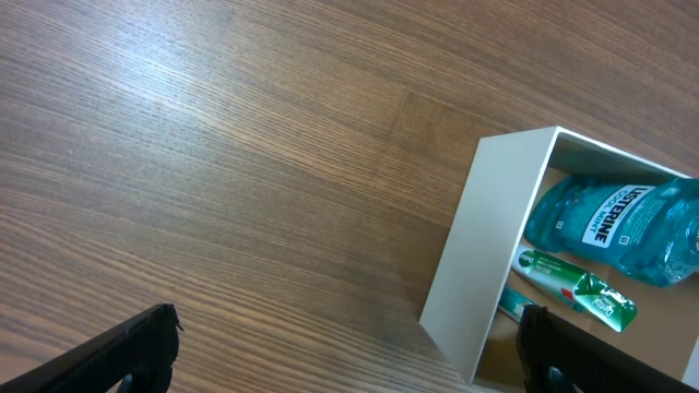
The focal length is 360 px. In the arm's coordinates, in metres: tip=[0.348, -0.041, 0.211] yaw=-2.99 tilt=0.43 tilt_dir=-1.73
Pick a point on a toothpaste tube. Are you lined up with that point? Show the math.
Toothpaste tube: at (576, 287)
Spot straight below the gripper: (313, 222)
Error right in the picture ≈ 0.186 m
Error up in the picture ≈ -0.039 m
Picture right, in the arm's axes = (cos(yaw), sin(yaw)) = (cos(-2.99), sin(-2.99)) = (-0.989, -0.151)
Picture up, in the arm's axes = (-sin(yaw), cos(yaw)) = (0.151, -0.989)
Move = error right * picture right + error up * picture up = 0.186 * (-0.989, -0.151) + (-0.039) * (0.151, -0.989) = (-0.190, 0.010) m
New position = tip + move = (0.348, -0.041) + (-0.190, 0.010) = (0.158, -0.031) m
Distance to move = sqrt((-0.190)^2 + 0.010^2) = 0.190 m
Lined up (within 0.02 m)? 0.190 >= 0.02, so no
